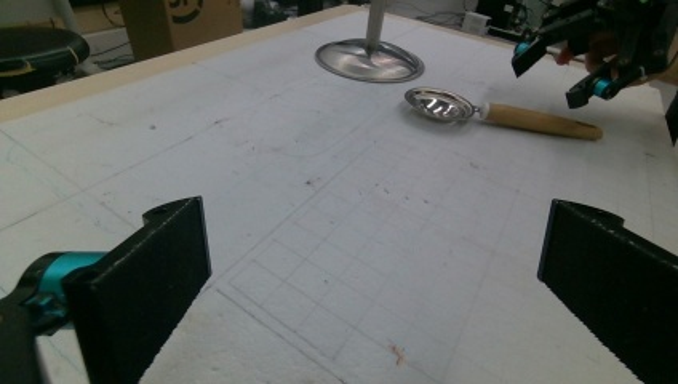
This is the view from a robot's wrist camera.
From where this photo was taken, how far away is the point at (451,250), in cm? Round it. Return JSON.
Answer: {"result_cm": 23}
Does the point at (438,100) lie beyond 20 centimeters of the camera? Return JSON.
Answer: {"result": true}
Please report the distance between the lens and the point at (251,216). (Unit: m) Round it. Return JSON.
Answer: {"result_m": 0.23}
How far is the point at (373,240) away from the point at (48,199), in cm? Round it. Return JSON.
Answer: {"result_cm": 21}
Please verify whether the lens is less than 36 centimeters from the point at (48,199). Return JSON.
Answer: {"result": true}
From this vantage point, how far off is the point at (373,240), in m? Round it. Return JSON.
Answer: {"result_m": 0.23}
